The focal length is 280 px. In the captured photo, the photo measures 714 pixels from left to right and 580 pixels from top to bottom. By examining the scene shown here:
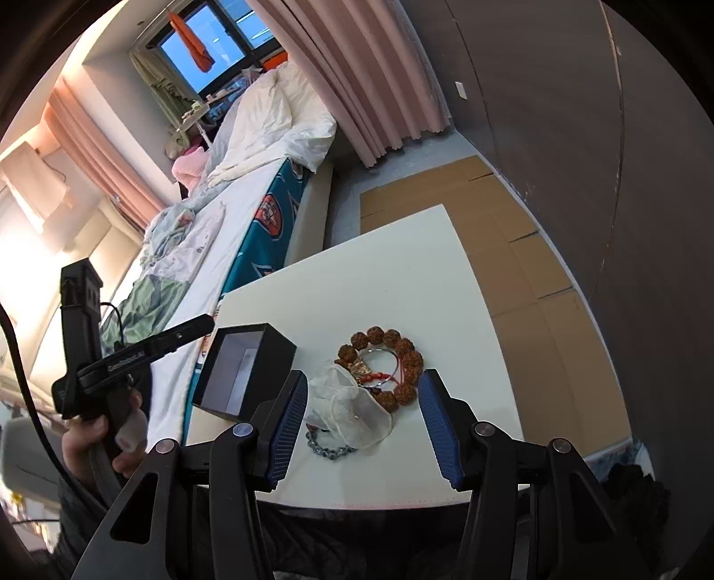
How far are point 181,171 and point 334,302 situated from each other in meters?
1.94

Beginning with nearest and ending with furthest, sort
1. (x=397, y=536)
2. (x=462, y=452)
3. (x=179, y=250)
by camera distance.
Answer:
(x=462, y=452) → (x=397, y=536) → (x=179, y=250)

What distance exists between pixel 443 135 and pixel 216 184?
4.647ft

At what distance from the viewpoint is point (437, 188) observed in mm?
1170

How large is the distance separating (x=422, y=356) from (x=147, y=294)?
81.1 centimetres

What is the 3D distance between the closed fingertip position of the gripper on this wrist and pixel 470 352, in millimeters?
147

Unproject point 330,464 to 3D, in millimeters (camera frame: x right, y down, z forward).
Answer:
(-30, 152, 234)

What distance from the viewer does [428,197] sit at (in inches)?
45.56

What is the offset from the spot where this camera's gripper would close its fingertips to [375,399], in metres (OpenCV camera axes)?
(0.012, 0.045, 0.105)

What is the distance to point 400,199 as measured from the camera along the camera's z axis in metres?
1.24

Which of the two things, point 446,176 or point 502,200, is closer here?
point 502,200

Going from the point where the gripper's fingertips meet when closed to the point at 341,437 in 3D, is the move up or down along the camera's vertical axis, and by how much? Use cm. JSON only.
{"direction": "down", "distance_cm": 8.3}

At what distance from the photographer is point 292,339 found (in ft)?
1.18

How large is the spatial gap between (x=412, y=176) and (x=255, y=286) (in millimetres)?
1162

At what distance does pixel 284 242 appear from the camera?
85.4 cm

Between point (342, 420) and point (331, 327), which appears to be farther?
point (331, 327)

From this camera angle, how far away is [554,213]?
64.6 centimetres

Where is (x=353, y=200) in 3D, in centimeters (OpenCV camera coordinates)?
(-4.3, -58.5, 143.2)

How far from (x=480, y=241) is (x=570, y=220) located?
1.161 ft

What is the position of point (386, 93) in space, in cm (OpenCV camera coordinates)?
(14.4, -122.1, 121.8)

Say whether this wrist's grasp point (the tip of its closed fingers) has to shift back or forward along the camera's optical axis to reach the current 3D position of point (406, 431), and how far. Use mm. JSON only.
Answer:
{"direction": "forward", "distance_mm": 95}

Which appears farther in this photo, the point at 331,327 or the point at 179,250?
the point at 179,250

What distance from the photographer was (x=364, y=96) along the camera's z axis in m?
1.22

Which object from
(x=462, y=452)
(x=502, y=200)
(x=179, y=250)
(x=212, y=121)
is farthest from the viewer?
(x=212, y=121)

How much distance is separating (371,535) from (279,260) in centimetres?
75.3

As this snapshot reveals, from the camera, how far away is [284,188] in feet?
3.04

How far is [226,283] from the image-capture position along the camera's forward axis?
0.56 meters
